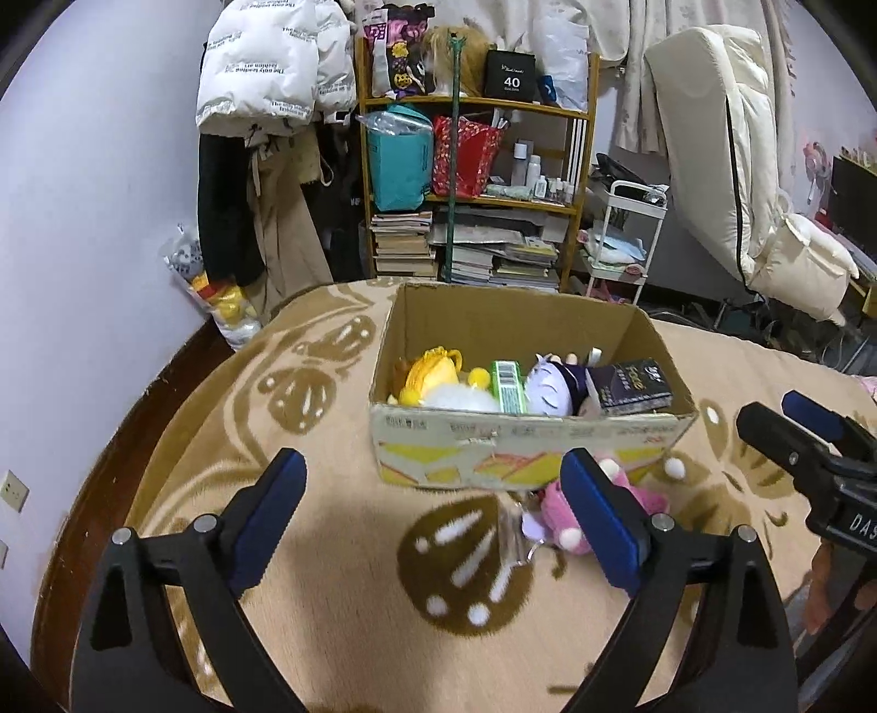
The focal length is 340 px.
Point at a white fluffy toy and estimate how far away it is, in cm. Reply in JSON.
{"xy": [461, 398], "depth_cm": 22.5}
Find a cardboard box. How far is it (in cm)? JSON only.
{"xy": [527, 450], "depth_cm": 21.9}
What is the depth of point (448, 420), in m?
0.198
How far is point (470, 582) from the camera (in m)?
0.215
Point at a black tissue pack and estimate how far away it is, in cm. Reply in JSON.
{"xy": [631, 387], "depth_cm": 22.5}
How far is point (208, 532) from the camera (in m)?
0.061
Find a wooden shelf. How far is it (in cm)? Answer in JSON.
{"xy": [512, 202], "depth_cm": 94.7}
